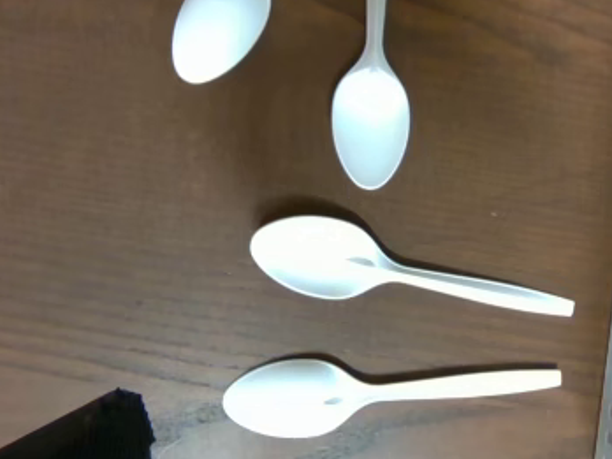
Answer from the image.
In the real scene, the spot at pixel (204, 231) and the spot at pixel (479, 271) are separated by 13.6 centimeters, point to point.
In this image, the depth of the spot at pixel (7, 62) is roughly 27.6 centimeters.
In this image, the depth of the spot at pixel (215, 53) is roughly 27.4 centimeters.
